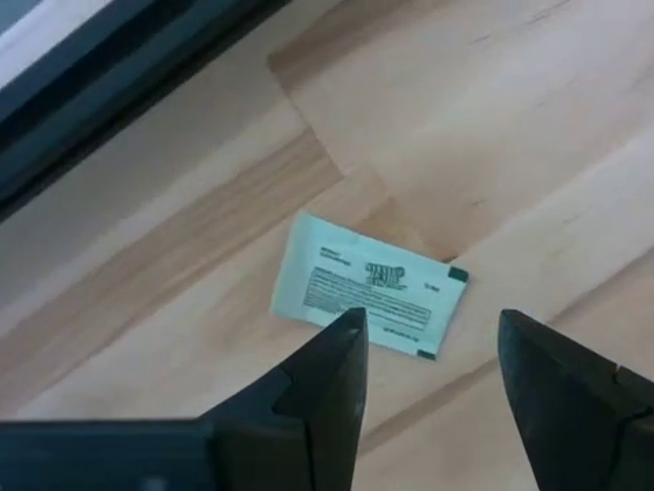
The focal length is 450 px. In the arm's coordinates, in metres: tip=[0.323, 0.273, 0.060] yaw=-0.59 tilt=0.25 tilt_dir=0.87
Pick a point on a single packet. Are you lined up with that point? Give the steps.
Single packet: at (369, 288)
Going straight down, the gripper lands at: (421, 294)
Gap right in the image ≈ -0.018 m
Gap up in the image ≈ 0.001 m
Image right, in the arm's axes = (cos(yaw), sin(yaw)) = (cos(-0.59), sin(-0.59)) = (0.831, -0.556)
Image up, in the arm's axes = (-sin(yaw), cos(yaw)) = (0.556, 0.831)
Move = gap right · image right + gap up · image up = -0.018 · (0.831, -0.556) + 0.001 · (0.556, 0.831) = (-0.014, 0.011) m
Goal = tip + move = (0.323, 0.273) + (-0.014, 0.011) = (0.309, 0.284) m
Length of the move = √((-0.014)² + 0.011²) = 0.018 m
Lined up (within 0.02 m)? 0.018 < 0.02, so yes
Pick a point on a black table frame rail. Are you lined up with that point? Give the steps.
Black table frame rail: at (76, 96)
Going straight down, the gripper lands at: (421, 294)
Gap right in the image ≈ -0.100 m
Gap up in the image ≈ 0.061 m
Image right, in the arm's axes = (cos(yaw), sin(yaw)) = (cos(-0.59), sin(-0.59)) = (0.831, -0.556)
Image up, in the arm's axes = (-sin(yaw), cos(yaw)) = (0.556, 0.831)
Move = gap right · image right + gap up · image up = -0.100 · (0.831, -0.556) + 0.061 · (0.556, 0.831) = (-0.049, 0.106) m
Goal = tip + move = (0.323, 0.273) + (-0.049, 0.106) = (0.274, 0.379) m
Length of the move = √((-0.049)² + 0.106²) = 0.117 m
Lined up (within 0.02 m)? 0.117 ≥ 0.02, so no
